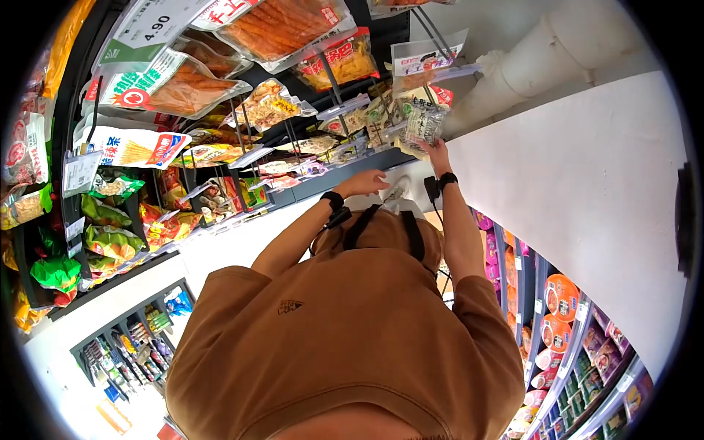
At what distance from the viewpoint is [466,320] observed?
27.0cm

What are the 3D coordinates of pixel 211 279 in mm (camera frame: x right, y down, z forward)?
(-228, 101, 323)

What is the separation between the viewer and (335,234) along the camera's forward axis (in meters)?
0.550

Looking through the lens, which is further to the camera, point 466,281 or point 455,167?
point 455,167

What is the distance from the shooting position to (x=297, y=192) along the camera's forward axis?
1394mm

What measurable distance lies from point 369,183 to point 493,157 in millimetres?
312

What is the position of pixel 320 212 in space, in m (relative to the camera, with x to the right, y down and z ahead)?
(-0.057, -0.015, 0.478)

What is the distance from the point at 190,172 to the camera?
2.244 ft

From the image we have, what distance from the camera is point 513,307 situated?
89.6 cm

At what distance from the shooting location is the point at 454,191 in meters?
0.507

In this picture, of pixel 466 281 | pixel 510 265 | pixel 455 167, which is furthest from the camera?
pixel 510 265

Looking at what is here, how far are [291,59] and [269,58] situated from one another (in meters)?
0.038

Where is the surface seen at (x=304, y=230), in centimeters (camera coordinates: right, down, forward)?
(-8.6, 2.2, 45.2)

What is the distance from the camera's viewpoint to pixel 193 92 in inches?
9.33

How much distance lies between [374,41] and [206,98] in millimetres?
495

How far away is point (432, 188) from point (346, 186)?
23.2 cm

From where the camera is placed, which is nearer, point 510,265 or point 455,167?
point 455,167

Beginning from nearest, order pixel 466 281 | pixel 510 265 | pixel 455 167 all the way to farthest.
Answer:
1. pixel 466 281
2. pixel 455 167
3. pixel 510 265

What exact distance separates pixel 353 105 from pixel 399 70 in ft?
0.552

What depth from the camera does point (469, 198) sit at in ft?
2.412

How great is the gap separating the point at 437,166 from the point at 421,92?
226 mm

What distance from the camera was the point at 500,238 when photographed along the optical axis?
0.966 metres
